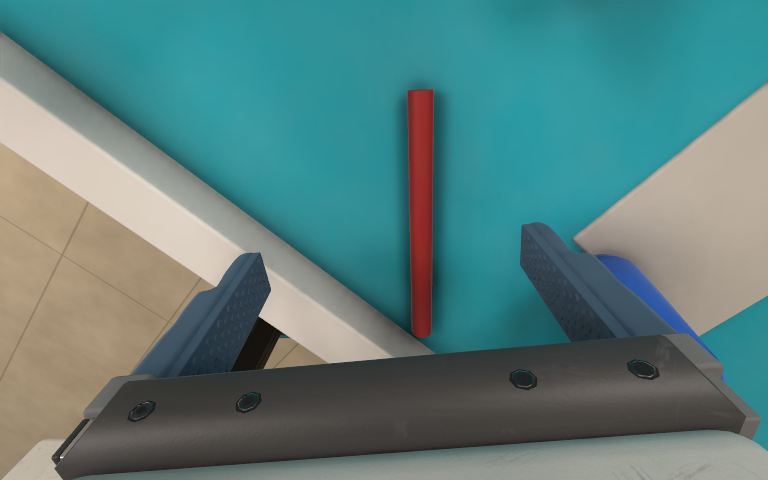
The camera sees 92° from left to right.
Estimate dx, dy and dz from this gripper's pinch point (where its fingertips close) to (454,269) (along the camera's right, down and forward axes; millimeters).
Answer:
(37, 9, 52)

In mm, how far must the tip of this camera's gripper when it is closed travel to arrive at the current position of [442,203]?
53

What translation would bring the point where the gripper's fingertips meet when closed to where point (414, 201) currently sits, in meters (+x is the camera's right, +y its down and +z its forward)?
(0.012, -0.027, 0.024)

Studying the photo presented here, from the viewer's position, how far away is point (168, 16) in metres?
0.170

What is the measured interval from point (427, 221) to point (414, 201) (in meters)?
0.013

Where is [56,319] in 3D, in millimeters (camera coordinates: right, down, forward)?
(-1357, 329, 1554)

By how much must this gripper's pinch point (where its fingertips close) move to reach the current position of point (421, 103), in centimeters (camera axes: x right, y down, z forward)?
(1.4, -6.9, 0.3)

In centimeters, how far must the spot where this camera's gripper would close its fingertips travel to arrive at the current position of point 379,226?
4.7

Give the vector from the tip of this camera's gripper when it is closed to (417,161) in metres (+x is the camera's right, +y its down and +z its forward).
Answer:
(0.013, -0.045, 0.015)

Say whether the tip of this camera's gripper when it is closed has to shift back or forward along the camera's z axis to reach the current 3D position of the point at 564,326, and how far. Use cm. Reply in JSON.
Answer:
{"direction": "back", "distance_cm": 4.3}

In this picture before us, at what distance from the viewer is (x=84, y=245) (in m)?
1.384

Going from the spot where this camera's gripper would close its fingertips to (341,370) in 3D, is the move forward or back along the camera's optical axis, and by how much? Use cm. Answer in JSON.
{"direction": "back", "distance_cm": 8.9}

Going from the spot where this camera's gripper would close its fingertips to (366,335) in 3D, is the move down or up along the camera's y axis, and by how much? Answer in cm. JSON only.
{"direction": "down", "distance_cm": 4.5}

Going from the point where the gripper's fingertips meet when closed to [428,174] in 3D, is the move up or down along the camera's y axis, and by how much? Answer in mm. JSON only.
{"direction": "up", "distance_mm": 40}

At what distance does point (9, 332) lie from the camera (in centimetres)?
160.8

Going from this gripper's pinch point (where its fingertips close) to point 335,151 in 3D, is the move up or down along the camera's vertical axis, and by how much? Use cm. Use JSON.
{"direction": "up", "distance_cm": 5.3}

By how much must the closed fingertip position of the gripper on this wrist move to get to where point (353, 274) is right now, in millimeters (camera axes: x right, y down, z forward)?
(-21, 12, 59)

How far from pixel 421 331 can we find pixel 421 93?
131mm

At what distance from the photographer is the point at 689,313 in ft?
0.701
